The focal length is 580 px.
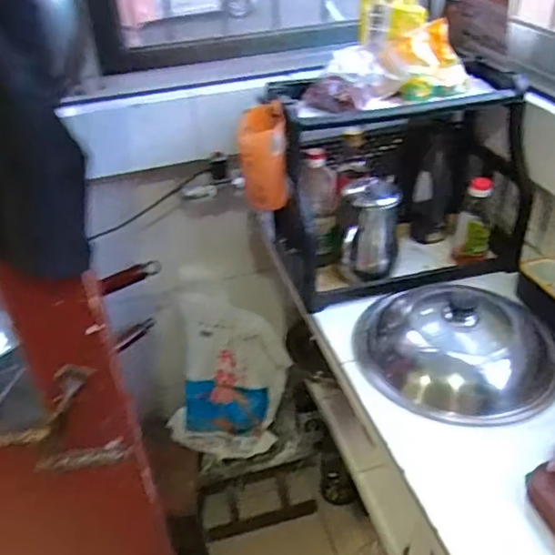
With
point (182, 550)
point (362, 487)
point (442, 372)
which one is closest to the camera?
point (442, 372)

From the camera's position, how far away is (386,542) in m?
1.054

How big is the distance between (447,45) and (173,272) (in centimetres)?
76.7

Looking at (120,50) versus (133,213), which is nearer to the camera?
(120,50)

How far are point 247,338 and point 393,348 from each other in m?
0.553

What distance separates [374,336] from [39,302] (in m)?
0.525

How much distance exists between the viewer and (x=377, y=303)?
1.003 metres

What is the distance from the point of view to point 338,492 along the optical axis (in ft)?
5.256

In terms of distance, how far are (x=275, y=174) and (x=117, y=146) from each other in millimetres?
311

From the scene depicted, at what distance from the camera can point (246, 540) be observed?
1596mm

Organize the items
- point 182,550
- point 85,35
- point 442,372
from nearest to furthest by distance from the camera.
point 442,372 < point 85,35 < point 182,550

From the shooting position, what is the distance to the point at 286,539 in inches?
62.14

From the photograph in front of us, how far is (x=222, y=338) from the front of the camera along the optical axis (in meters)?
1.417

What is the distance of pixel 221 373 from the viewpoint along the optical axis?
4.690ft

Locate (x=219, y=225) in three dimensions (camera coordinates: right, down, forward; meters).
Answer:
(-0.134, -0.121, 1.351)

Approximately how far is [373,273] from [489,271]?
0.722ft

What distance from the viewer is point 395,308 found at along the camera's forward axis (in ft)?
3.186

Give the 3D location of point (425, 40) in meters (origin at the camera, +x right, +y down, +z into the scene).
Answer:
(0.252, -0.404, 0.994)

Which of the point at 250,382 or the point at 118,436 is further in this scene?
the point at 250,382

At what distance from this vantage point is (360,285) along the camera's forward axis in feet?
3.470

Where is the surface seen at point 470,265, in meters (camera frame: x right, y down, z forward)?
(0.358, -0.023, 1.079)

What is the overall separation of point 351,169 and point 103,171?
0.451 metres

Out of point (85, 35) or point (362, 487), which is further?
point (362, 487)
